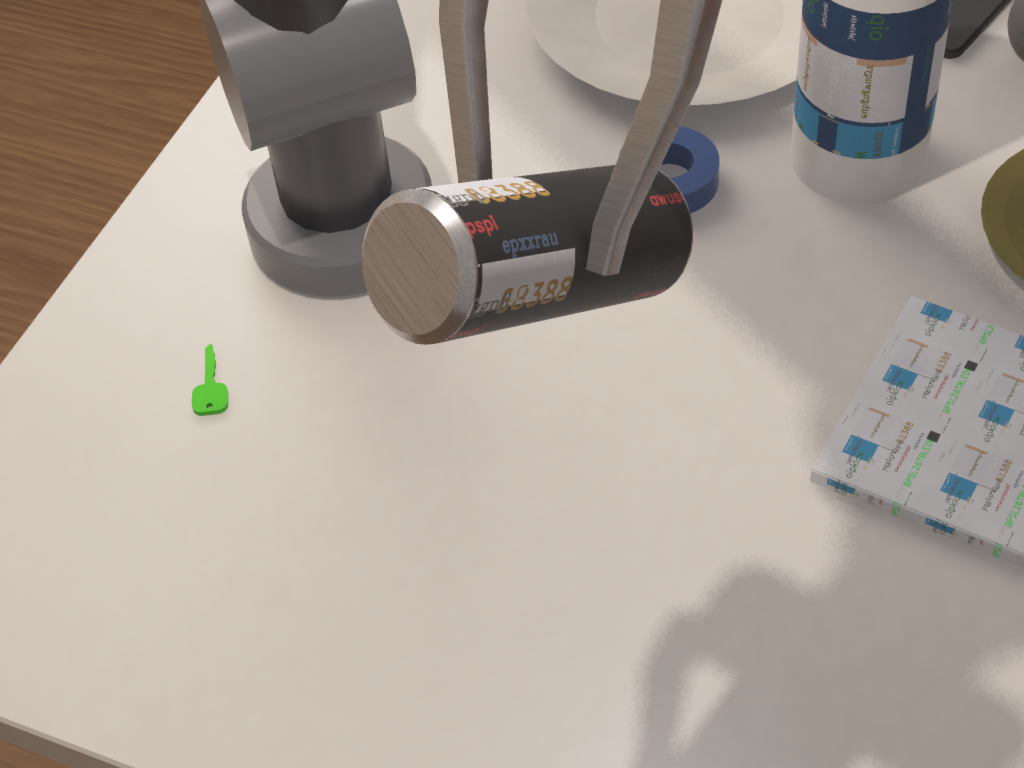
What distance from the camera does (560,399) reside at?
1058 millimetres

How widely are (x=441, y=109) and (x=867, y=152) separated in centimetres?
29.7

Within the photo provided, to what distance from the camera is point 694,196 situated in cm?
113.7

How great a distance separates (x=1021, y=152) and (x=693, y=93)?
605 mm

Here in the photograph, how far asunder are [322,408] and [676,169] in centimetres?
29.2

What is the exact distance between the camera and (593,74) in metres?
1.210

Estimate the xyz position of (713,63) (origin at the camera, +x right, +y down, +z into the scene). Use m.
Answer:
(0.139, -0.221, 1.231)

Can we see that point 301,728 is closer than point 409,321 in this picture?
No

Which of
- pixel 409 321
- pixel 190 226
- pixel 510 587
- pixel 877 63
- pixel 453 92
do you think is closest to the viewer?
pixel 409 321

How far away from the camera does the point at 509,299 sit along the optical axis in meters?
0.606

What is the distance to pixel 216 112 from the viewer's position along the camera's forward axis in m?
1.237

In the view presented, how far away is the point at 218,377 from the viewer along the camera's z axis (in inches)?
42.72

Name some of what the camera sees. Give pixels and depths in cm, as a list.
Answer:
- key (210, 390): 107.4 cm

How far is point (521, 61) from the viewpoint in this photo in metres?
1.251

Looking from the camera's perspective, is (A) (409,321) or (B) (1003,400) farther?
(B) (1003,400)

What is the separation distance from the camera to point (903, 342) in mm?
1054

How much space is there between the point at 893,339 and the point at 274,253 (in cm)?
38.0

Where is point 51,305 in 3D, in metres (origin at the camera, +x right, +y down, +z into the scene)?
(-0.292, -0.050, 1.131)
